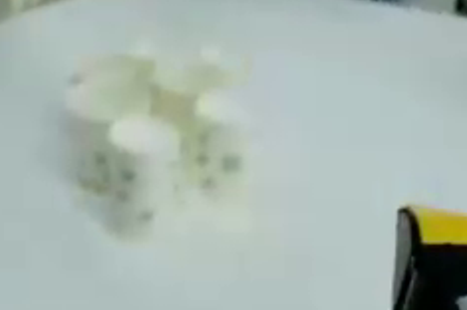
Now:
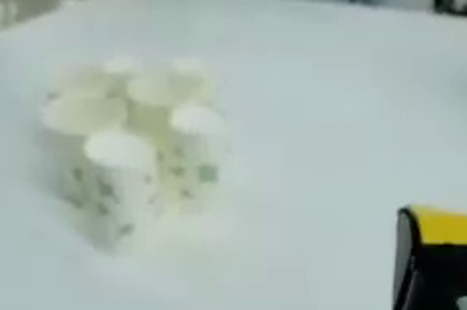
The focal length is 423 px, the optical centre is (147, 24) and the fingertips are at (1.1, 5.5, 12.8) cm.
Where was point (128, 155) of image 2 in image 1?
[152, 142]
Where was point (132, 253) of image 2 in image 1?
[150, 241]
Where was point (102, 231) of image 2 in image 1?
[121, 218]
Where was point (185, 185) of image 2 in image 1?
[208, 175]
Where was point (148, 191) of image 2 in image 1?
[170, 179]
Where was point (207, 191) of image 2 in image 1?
[230, 182]
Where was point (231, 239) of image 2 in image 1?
[251, 232]
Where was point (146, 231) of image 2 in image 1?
[166, 219]
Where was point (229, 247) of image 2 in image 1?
[249, 240]
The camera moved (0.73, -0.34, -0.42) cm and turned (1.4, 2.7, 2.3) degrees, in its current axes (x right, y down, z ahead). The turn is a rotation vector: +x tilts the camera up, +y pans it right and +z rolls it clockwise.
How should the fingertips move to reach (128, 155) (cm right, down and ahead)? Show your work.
Same point in image 1: (152, 142)
Lens distortion: small
Corrected for the turn = (152, 142) rotated by (-1.4, -2.7, -2.3) degrees = (137, 153)
Parallax in x = 137 − 128 = 9 px, too small to triangulate
Estimated depth ≈ 29.7 cm
Right of the camera ≈ -1.4 cm
Down from the camera ≈ 9.5 cm
From the fingertips = (right, down, depth) − fingertips = (-1.4, 9.5, 29.7) − (1.1, 5.5, 12.8) = (-2.5, 4.0, 16.9) cm
Is that point where the fingertips would close? no
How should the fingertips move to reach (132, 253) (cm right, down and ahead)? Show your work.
Same point in image 1: (150, 241)
Lens distortion: too large to triangulate
Estimated depth ≈ 29.7 cm
Right of the camera ≈ -1.2 cm
Down from the camera ≈ 18.0 cm
From the fingertips = (right, down, depth) − fingertips = (-1.2, 18.0, 29.7) − (1.1, 5.5, 12.8) = (-2.3, 12.5, 16.9) cm
Is that point where the fingertips would close? no
